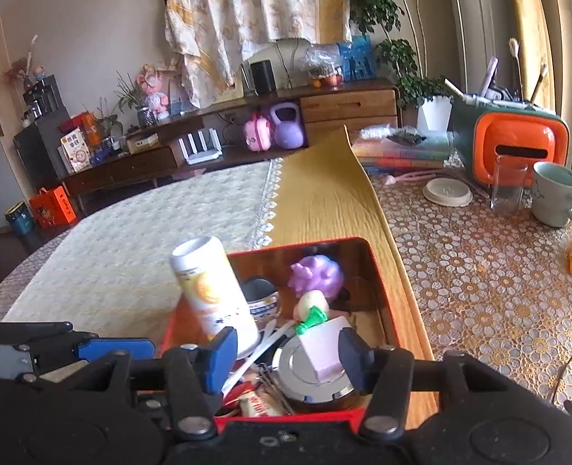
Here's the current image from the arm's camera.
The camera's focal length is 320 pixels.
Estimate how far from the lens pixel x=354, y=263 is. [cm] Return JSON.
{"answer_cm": 31.5}
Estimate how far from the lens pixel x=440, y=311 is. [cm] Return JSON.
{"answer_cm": 28.6}
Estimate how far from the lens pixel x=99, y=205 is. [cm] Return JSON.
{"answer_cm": 220.3}
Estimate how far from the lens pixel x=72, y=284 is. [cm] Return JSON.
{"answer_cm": 46.3}
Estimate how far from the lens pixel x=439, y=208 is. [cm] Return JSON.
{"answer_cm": 44.1}
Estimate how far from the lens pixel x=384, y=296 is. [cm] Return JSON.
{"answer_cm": 24.0}
